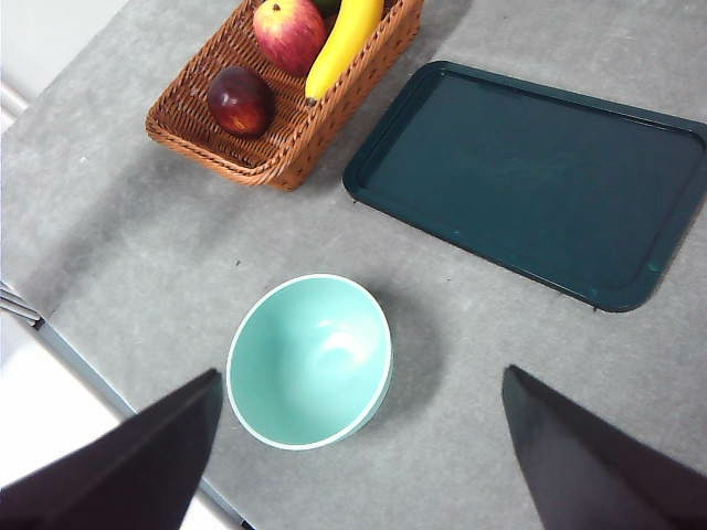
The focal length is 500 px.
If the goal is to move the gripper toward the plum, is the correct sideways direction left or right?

Left.

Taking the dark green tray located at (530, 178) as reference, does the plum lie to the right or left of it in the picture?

Left.

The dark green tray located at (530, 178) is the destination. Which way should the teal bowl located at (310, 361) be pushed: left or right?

Right.

